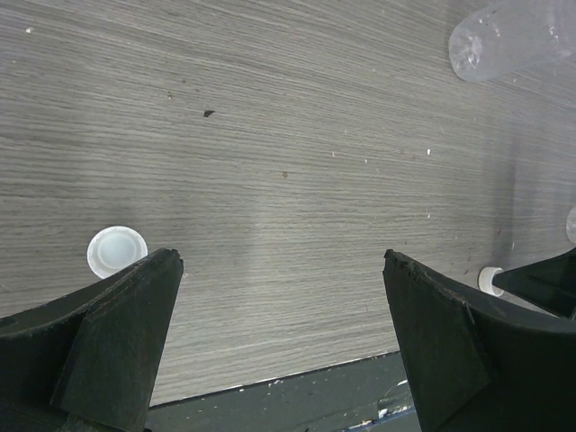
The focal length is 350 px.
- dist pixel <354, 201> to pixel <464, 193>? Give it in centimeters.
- My estimate is 15.0 centimetres.
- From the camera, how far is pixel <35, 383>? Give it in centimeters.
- The depth is 6.5 centimetres.
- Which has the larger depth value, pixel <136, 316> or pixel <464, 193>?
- Pixel <464, 193> is the more distant one.
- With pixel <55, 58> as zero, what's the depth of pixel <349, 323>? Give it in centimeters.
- 11.1 centimetres farther.
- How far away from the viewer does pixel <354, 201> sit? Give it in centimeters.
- Pixel <354, 201> sits about 29.5 centimetres away.
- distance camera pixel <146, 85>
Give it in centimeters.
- The depth is 21.1 centimetres.
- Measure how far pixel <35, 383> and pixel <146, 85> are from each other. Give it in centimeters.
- About 18.8 centimetres apart.
